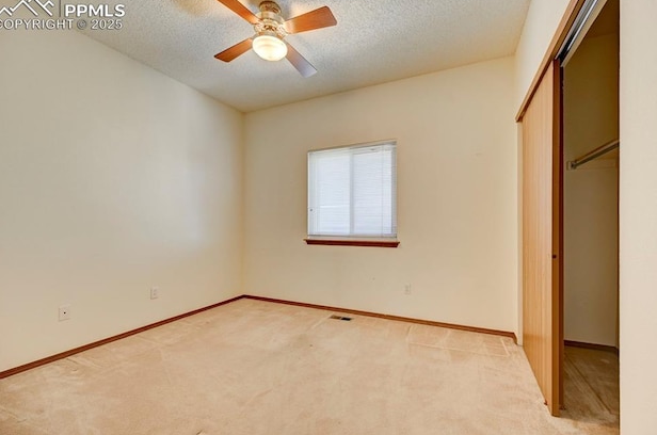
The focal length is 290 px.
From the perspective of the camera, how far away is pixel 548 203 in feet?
5.43

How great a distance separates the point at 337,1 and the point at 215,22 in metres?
0.94

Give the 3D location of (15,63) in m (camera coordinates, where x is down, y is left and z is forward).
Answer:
(-1.07, 2.16, 2.07)

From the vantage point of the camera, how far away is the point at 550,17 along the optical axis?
153cm

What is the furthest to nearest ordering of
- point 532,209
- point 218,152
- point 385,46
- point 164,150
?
point 218,152 → point 164,150 → point 385,46 → point 532,209

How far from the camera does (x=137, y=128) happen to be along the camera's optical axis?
9.30ft

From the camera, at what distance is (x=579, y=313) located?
2.44 metres

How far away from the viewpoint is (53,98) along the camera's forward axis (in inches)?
89.0

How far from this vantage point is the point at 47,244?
7.29ft

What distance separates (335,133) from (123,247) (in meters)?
2.47

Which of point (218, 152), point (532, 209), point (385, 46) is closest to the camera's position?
point (532, 209)

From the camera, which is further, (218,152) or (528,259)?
(218,152)

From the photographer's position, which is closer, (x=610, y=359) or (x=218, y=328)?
(x=610, y=359)

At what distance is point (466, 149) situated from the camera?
282cm

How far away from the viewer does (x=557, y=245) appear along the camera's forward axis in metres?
1.60

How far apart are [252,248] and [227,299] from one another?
0.72 m

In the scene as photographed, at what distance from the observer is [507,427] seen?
150 cm

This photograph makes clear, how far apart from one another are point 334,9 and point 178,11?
44.1 inches

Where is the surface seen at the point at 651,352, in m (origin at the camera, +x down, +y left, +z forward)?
(0.35, -0.83, 0.74)

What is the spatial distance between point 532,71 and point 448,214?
1.35m

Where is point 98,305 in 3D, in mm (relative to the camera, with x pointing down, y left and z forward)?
(748, 1953, 2524)

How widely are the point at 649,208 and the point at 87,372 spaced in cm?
304

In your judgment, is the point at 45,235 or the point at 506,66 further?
the point at 506,66
